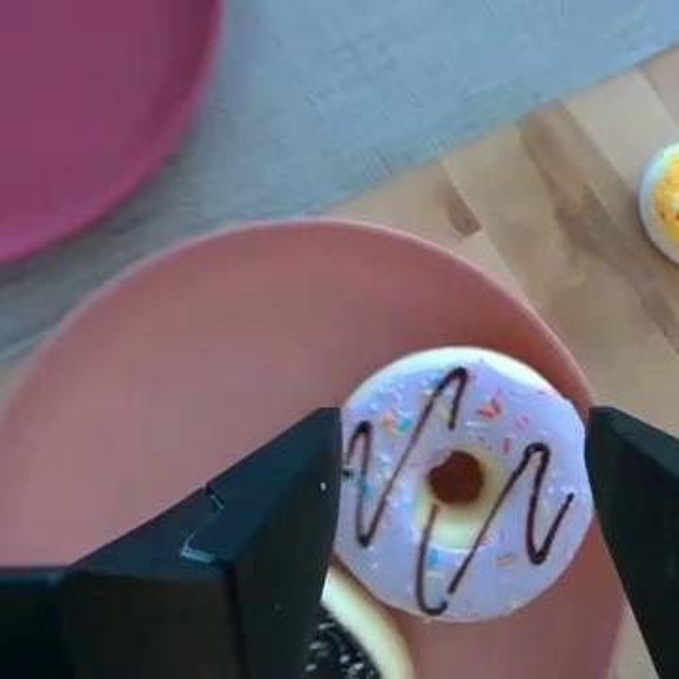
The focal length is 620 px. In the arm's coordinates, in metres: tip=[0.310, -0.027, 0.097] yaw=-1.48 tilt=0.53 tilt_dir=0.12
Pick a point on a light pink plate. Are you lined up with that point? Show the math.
Light pink plate: pixel (178, 434)
Spot straight below the gripper: (462, 444)
Error right in the image ≈ -0.091 m
Error up in the image ≈ 0.002 m
Image right, in the arm's axes = (cos(yaw), sin(yaw)) = (cos(-1.48), sin(-1.48)) = (0.091, -0.996)
Image up, in the arm's axes = (-sin(yaw), cos(yaw)) = (0.996, 0.091)
Move = error right × image right + error up × image up = -0.091 × (0.091, -0.996) + 0.002 × (0.996, 0.091) = (-0.006, 0.091) m
Goal = tip + move = (0.310, -0.027) + (-0.006, 0.091) = (0.304, 0.064) m
Length of the move = √((-0.006)² + 0.091²) = 0.091 m
Lined up (within 0.02 m)? 0.091 ≥ 0.02, so no
